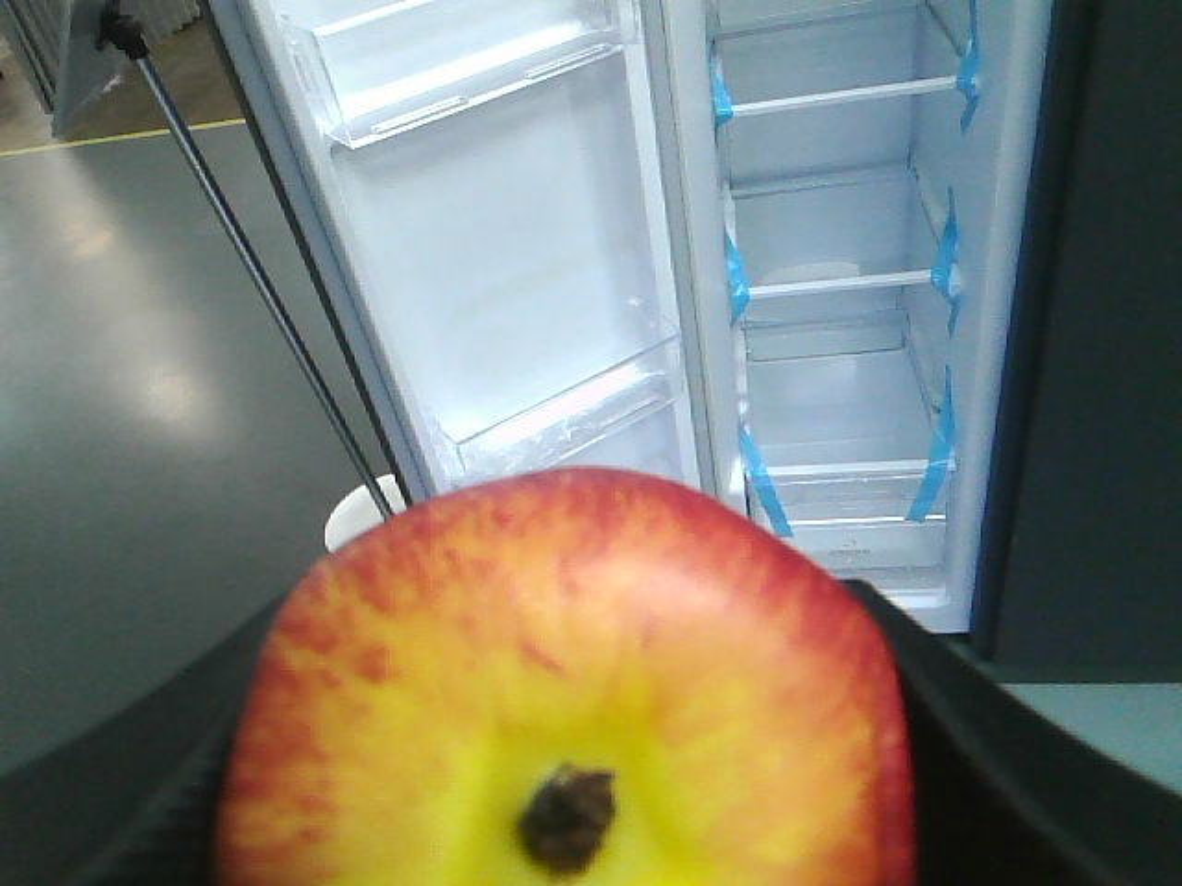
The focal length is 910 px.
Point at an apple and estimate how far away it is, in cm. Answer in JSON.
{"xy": [567, 674], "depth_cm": 8.2}
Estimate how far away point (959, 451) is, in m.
1.264
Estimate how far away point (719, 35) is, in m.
1.284
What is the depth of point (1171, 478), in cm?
111.0
